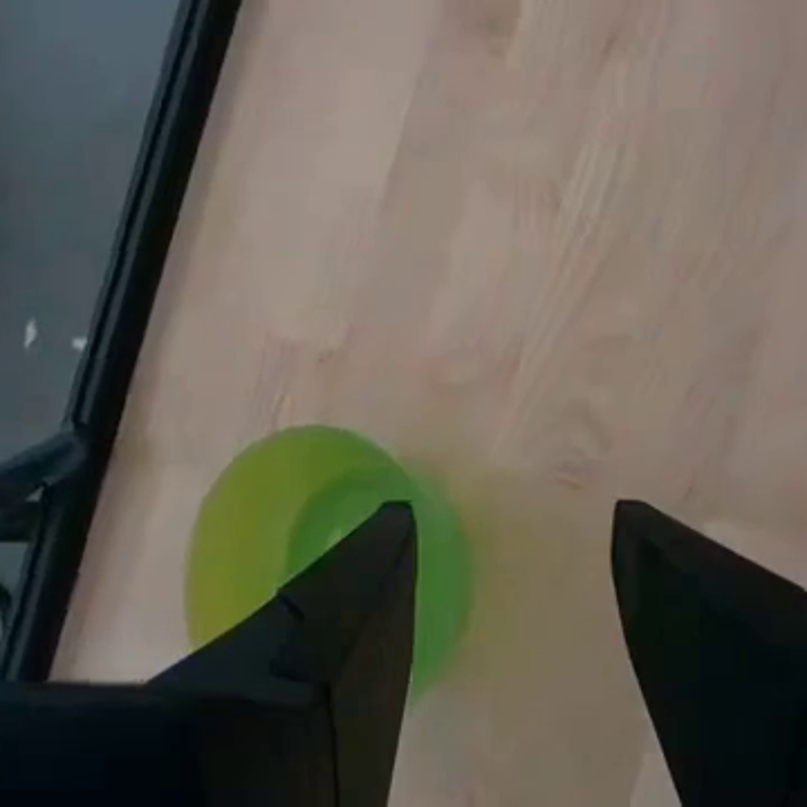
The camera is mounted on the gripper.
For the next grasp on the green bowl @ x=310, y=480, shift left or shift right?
Left.
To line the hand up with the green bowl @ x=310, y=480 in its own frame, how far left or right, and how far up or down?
2.9 inches left / 3.1 inches down.
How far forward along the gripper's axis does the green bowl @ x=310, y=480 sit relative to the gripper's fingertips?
7.4 inches.
